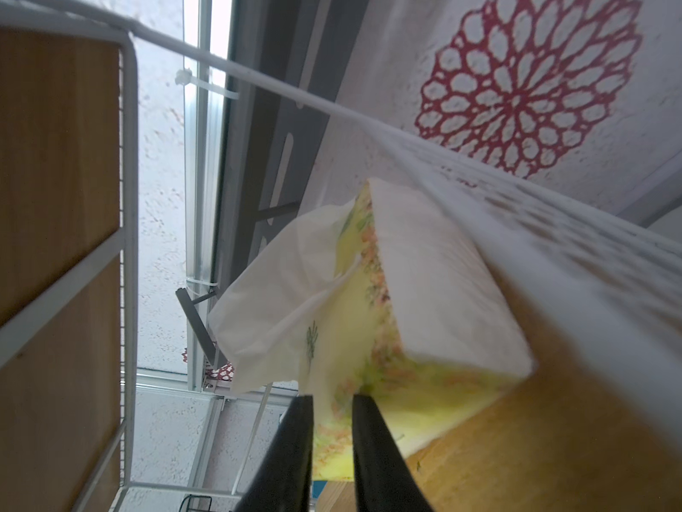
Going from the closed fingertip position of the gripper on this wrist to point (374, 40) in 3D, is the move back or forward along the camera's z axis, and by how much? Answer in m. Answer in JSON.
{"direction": "forward", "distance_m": 0.125}

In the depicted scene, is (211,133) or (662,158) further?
(662,158)

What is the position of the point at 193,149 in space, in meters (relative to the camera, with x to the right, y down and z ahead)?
(-0.126, -0.085, 0.238)

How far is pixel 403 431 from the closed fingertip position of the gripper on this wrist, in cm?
2.5

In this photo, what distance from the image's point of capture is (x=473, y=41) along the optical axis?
0.732 feet

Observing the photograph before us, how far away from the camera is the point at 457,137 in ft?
0.914

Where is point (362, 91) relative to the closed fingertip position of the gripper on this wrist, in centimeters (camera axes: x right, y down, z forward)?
(2.1, -18.3, 15.1)

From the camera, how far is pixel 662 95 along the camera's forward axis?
0.250m

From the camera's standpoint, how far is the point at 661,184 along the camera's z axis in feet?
0.947

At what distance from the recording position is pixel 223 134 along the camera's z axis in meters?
0.228

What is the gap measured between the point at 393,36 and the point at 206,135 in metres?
0.166

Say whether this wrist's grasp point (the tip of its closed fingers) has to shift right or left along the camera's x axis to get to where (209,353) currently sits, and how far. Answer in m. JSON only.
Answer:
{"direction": "left", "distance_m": 0.155}

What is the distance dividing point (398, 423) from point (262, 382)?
0.087 meters

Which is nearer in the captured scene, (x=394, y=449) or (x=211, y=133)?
(x=394, y=449)

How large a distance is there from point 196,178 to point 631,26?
0.362 metres

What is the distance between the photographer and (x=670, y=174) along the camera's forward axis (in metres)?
0.285

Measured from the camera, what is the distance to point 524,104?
0.256 metres

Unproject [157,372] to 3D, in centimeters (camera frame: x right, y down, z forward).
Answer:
(-43.4, 25.6, 66.2)

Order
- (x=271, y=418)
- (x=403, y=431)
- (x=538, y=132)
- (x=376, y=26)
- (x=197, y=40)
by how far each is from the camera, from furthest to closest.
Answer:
(x=271, y=418), (x=538, y=132), (x=376, y=26), (x=197, y=40), (x=403, y=431)

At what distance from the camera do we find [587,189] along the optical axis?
0.316 meters

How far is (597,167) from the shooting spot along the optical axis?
29.8cm

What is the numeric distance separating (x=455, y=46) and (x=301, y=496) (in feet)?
0.911

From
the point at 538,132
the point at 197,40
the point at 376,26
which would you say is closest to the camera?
the point at 197,40

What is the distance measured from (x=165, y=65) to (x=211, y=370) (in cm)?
61.8

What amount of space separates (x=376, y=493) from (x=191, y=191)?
0.906 ft

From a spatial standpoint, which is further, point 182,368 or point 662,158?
point 182,368

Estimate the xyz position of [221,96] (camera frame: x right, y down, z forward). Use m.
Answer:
(-0.089, -0.110, 0.207)
